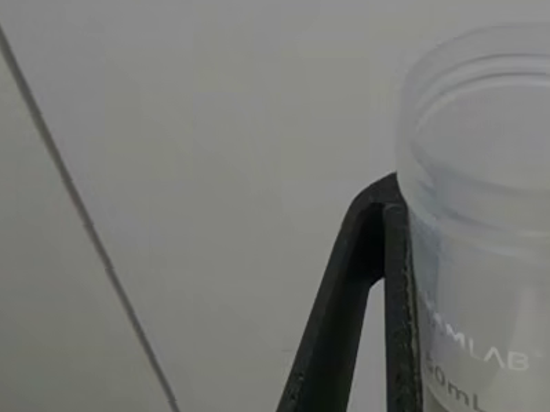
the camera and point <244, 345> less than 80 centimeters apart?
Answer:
yes
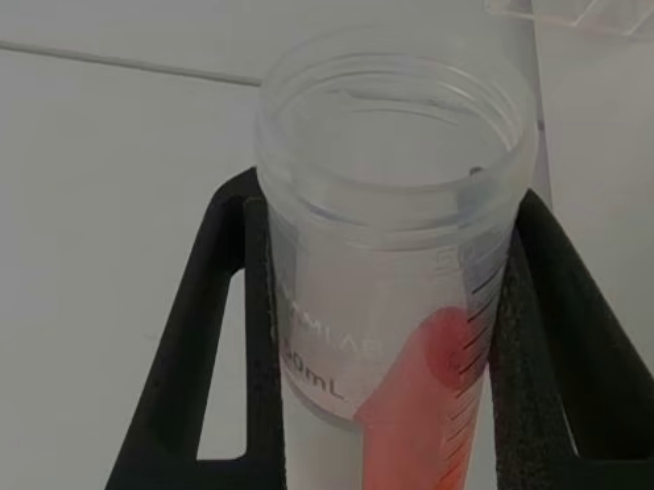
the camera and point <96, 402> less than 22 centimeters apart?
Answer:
no
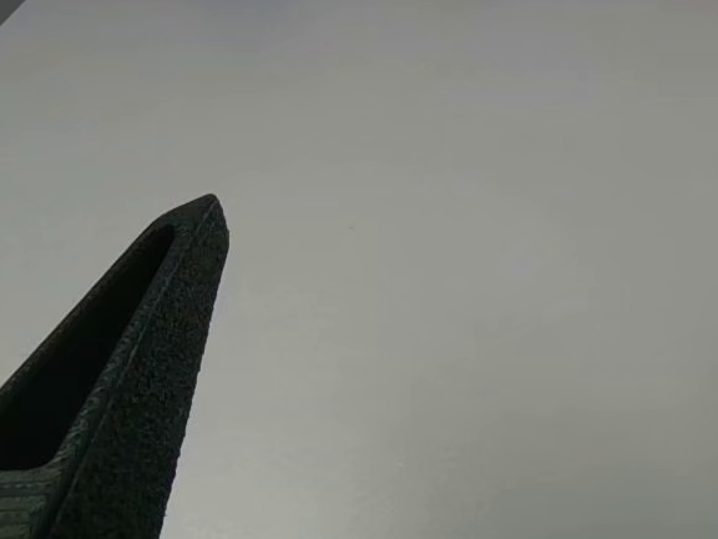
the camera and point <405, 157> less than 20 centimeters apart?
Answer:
no
